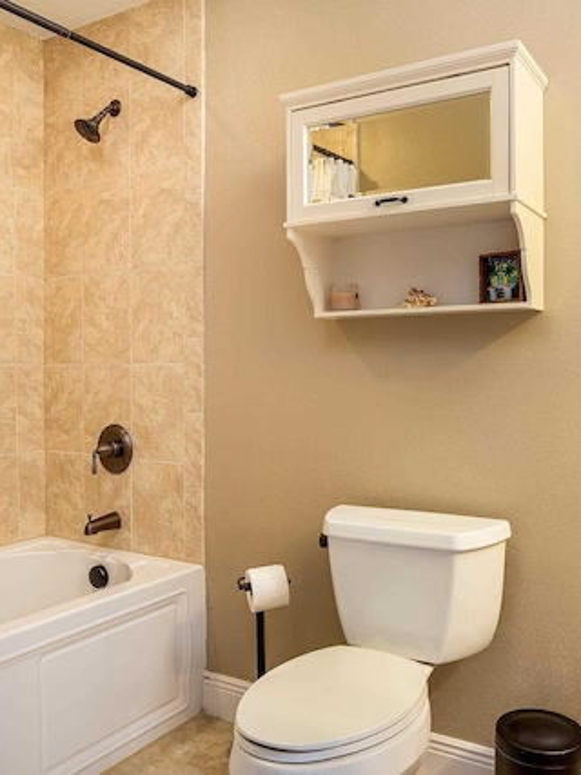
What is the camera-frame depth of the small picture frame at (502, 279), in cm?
195.1
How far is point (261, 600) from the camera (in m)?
2.168
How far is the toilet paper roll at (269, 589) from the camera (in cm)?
214.3
